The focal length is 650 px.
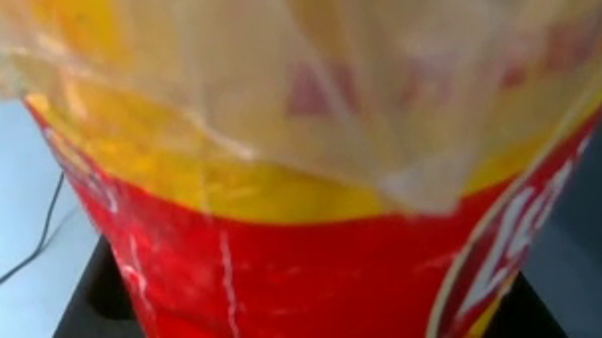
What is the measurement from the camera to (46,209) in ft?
4.535

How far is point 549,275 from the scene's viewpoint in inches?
11.69

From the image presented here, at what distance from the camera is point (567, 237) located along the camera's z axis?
30.8 cm

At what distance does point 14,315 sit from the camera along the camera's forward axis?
4.123 feet

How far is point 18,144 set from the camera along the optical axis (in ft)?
4.854

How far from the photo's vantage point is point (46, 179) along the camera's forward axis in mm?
1421

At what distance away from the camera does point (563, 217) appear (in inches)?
12.33
